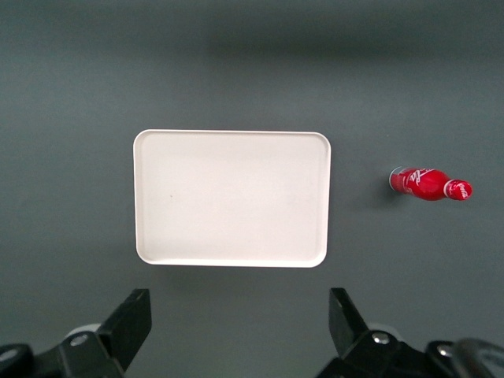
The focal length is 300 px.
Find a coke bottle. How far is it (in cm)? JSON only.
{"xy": [429, 183], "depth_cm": 45.3}
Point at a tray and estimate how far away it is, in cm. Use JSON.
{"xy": [150, 197], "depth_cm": 59.3}
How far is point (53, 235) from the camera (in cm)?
59.4
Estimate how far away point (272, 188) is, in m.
0.60
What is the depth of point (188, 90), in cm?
57.2
